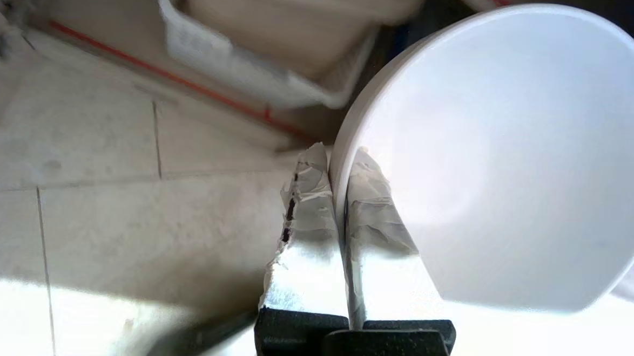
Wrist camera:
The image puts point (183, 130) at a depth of 637 millimetres.
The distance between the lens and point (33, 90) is 529 millimetres.
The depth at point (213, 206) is 665 millimetres.
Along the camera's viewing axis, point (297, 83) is 454 millimetres out.
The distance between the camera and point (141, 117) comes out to 603 millimetres.
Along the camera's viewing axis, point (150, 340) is 617 millimetres out.
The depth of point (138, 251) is 606 millimetres.
